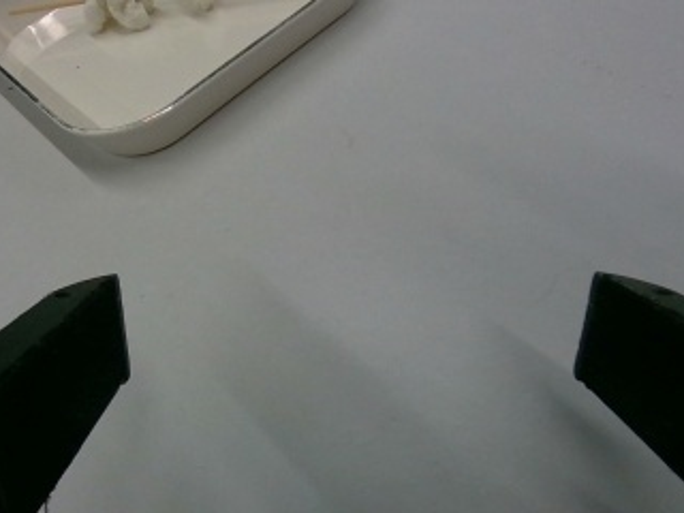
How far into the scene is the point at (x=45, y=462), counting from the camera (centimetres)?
The point at (x=45, y=462) sits about 6.1 cm away.
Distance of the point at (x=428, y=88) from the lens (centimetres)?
The point at (x=428, y=88) sits about 16.8 cm away.
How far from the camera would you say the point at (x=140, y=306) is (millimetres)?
Roughly 130 mm.
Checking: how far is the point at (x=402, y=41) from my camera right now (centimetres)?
It's about 18.4 cm away.
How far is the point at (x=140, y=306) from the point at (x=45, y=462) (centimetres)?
Approximately 7.3 cm.
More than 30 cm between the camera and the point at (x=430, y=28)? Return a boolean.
false
